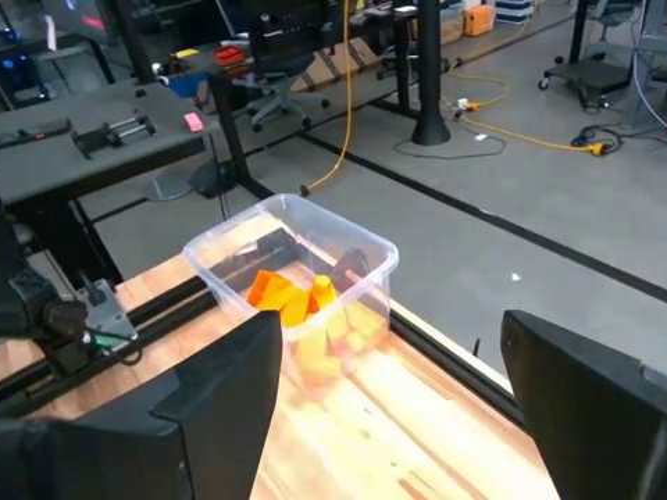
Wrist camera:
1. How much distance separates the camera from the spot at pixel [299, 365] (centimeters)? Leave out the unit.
52.1
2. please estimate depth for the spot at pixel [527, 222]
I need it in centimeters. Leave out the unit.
227.6
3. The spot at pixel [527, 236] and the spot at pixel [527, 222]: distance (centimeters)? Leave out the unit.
12.4
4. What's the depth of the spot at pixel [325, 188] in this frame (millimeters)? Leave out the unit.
2820
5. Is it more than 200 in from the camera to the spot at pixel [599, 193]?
no
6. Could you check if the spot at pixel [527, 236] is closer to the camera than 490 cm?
yes
